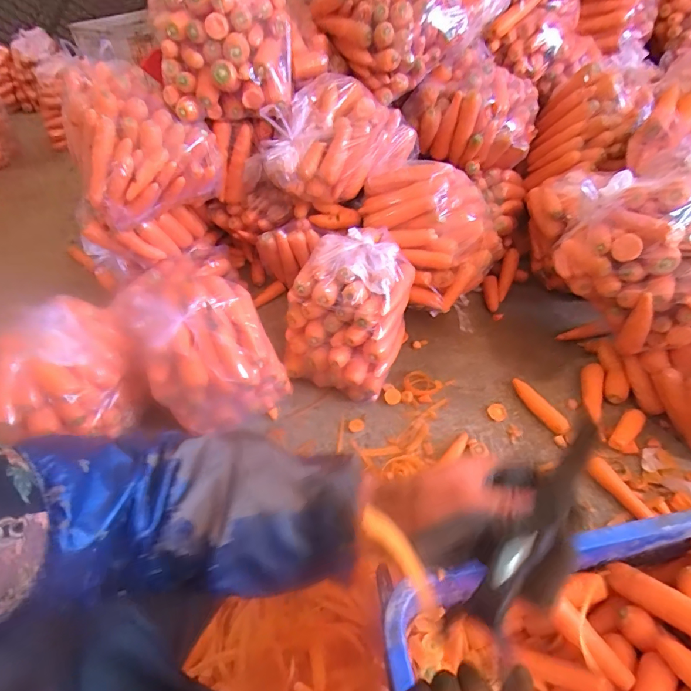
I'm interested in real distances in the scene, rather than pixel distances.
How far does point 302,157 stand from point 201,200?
12.08 inches

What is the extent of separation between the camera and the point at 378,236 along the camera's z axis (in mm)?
934

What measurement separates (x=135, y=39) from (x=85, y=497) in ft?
8.565

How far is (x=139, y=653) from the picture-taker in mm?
349

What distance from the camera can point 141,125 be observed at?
924 millimetres

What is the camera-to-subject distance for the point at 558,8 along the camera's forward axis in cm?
108.5

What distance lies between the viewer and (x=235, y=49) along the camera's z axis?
841 mm

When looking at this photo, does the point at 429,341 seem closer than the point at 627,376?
No

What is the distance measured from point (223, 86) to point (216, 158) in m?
0.156

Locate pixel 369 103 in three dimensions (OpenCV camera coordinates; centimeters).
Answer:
(5.3, -53.6, 93.8)

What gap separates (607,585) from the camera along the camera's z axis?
1.863ft

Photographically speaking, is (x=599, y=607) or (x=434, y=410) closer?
(x=599, y=607)

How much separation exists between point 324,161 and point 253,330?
0.437m

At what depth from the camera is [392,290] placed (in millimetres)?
863

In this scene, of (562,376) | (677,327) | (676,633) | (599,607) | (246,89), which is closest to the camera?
(676,633)

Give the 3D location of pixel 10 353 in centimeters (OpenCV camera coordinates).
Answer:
(-59.1, 1.4, 74.9)

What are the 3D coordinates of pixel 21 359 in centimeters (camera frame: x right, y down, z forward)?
(-57.2, 2.4, 74.9)

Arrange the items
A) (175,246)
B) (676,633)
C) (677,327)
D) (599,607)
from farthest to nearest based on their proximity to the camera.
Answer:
(175,246) > (677,327) > (599,607) > (676,633)

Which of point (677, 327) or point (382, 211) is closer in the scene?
point (677, 327)

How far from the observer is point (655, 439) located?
0.877 m

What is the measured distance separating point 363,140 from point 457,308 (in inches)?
17.57

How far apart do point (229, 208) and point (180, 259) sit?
0.646ft

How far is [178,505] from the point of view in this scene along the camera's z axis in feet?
1.009
